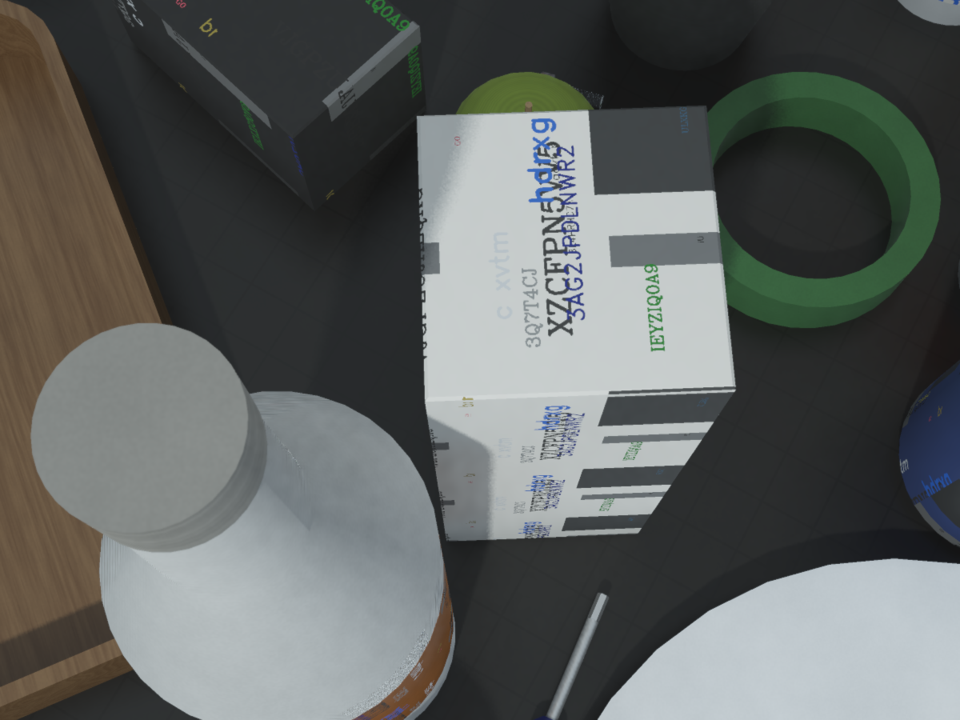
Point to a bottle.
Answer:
[246,534]

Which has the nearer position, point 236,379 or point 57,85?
point 236,379

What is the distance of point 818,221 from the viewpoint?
514mm

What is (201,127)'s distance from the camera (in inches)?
20.73

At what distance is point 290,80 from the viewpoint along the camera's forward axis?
46.1 centimetres

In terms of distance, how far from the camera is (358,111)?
0.480 meters

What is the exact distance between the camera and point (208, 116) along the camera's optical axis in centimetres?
52.8

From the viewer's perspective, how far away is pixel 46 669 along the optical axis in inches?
16.79

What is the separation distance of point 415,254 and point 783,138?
0.517 feet

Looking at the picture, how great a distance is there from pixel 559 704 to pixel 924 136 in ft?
0.892

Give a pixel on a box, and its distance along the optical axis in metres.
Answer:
[568,314], 0.297 metres

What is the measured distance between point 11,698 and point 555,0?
0.344 meters

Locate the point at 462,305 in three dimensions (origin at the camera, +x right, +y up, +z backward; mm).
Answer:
(-4, 13, -298)

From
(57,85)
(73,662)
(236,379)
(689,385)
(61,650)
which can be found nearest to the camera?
(236,379)

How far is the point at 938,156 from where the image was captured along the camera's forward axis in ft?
1.714

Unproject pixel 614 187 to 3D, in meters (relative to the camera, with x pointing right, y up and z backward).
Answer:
(0.032, 0.041, -0.307)

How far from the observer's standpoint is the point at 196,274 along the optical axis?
507 millimetres

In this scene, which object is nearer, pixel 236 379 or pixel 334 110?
pixel 236 379

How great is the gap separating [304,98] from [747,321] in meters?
0.189
